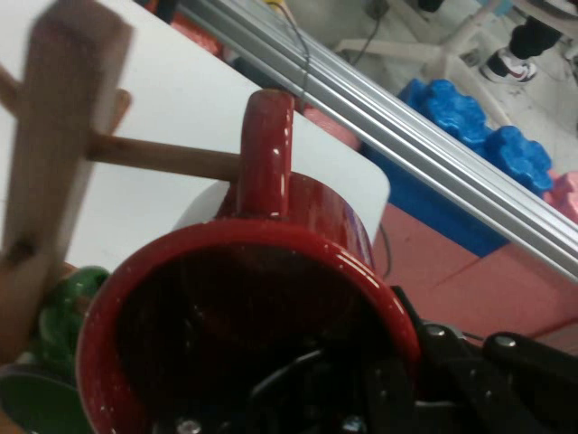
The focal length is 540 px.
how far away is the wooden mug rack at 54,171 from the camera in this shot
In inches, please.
7.5
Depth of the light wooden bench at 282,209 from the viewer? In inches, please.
No light wooden bench in view
